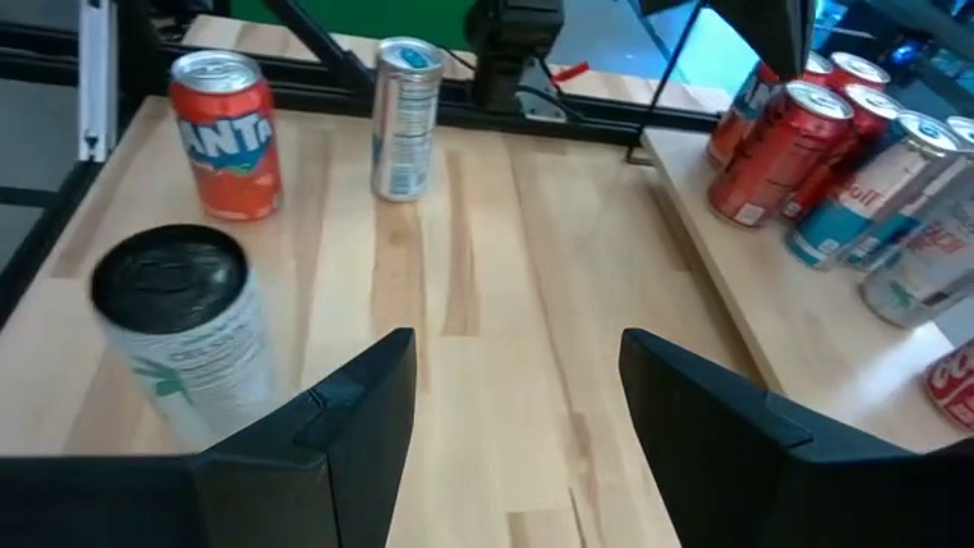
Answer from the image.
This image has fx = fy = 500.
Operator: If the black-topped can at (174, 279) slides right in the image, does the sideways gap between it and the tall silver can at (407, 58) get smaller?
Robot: yes
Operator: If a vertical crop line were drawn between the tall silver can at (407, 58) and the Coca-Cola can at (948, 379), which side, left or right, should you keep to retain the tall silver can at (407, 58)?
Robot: left
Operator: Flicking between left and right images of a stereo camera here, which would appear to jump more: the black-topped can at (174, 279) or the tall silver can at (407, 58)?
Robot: the black-topped can
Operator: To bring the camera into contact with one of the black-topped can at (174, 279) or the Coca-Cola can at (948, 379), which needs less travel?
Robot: the black-topped can
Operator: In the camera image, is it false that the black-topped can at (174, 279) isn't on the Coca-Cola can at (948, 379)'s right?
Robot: no
